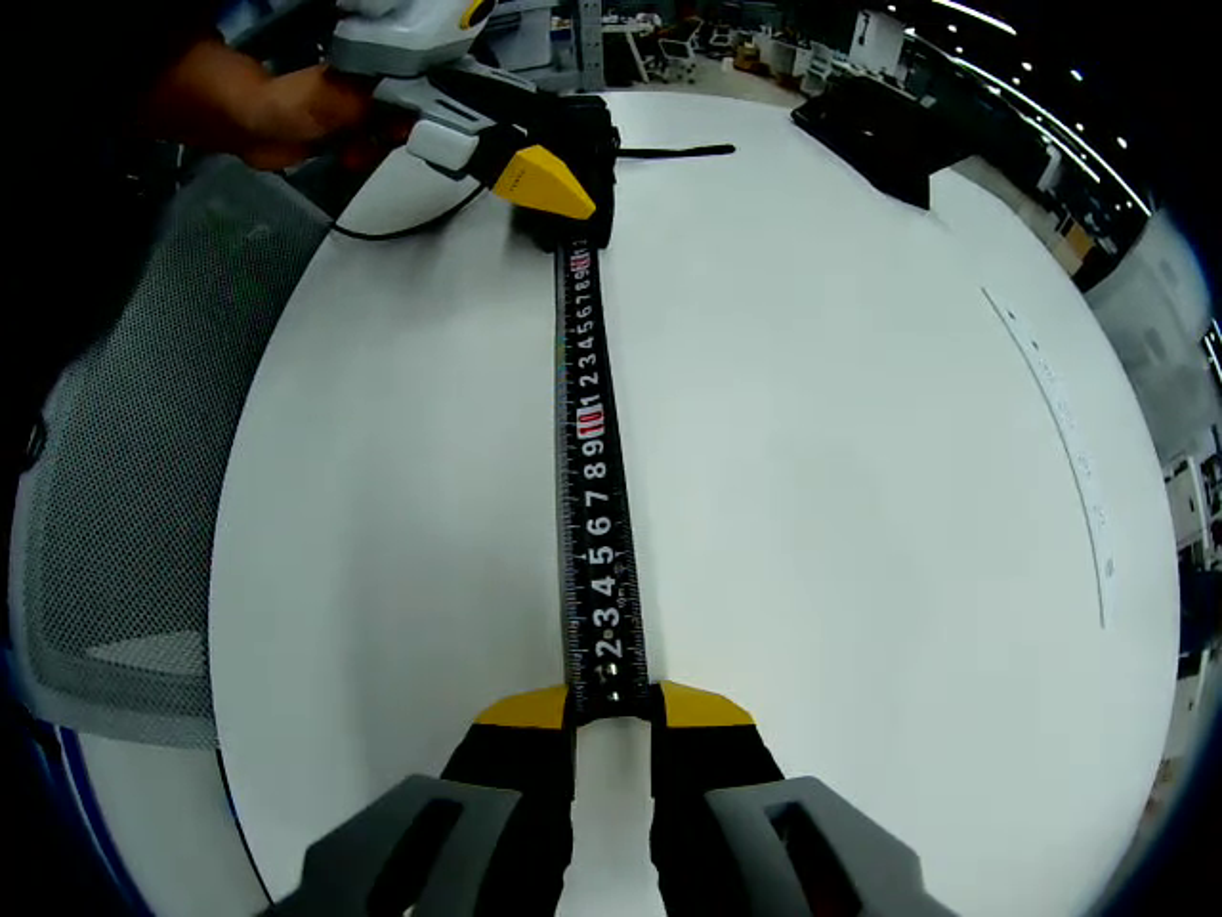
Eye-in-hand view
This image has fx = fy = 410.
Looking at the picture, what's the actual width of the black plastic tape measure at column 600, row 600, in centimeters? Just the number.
2.3
